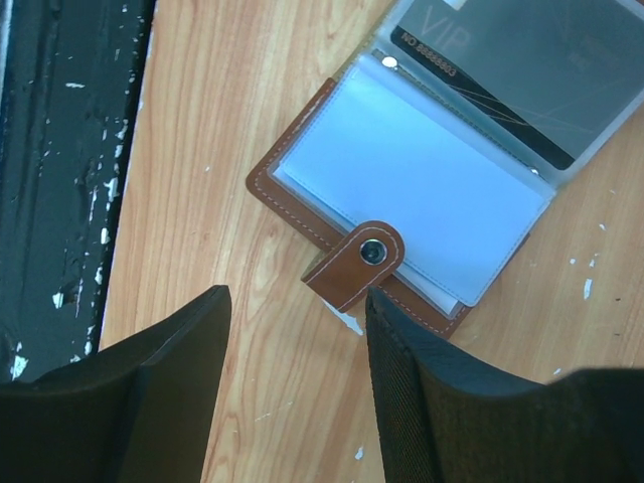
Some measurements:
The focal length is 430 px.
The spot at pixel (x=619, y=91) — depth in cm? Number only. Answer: 15.8
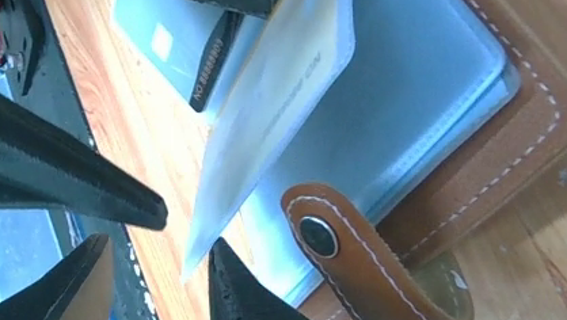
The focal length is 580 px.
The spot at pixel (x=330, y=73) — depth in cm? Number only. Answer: 9.9
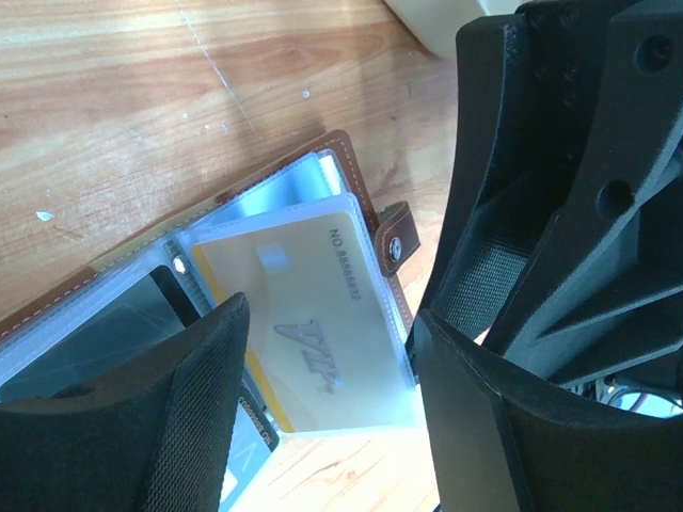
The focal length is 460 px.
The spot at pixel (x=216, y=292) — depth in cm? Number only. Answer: 14.9
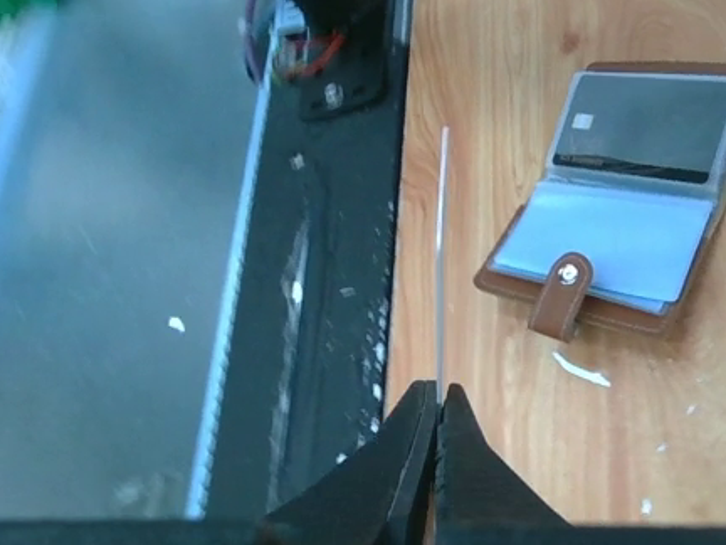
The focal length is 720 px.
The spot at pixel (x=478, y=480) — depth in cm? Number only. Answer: 9.0
